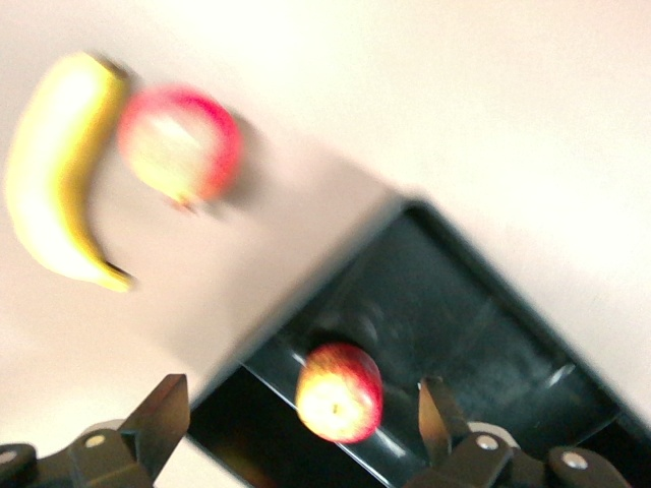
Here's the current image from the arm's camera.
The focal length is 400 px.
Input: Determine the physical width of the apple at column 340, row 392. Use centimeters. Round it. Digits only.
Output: 7
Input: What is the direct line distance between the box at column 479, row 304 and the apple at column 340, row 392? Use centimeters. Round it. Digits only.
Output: 14
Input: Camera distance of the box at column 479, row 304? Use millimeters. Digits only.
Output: 329
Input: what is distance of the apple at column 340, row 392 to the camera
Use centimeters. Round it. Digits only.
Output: 29
